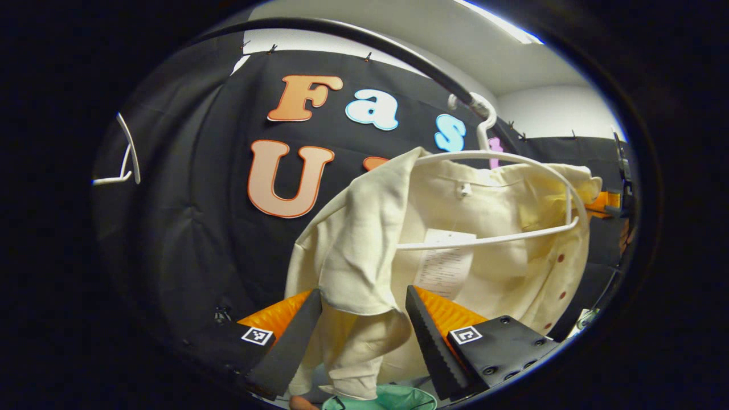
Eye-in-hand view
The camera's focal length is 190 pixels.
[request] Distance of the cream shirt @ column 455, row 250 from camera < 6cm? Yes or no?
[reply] No
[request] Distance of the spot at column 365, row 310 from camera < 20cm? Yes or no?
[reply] Yes
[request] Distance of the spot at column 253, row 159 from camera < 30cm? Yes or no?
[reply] No
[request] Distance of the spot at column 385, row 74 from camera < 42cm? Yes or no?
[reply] No
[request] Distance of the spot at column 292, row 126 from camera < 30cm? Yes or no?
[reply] No
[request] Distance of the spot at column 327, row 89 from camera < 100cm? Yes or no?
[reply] Yes
